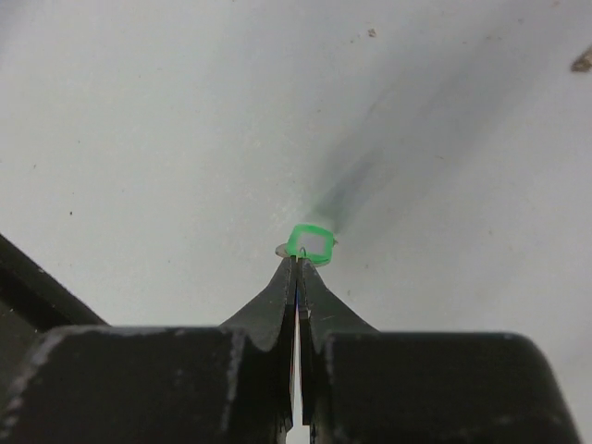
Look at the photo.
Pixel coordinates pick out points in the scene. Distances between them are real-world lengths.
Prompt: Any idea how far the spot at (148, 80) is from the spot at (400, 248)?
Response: 17.3 centimetres

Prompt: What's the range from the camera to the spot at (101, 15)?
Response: 19.6 centimetres

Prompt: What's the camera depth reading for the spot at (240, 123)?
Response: 20.2 centimetres

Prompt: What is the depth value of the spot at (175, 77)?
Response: 20.0 centimetres

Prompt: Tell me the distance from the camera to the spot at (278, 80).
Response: 19.4 centimetres

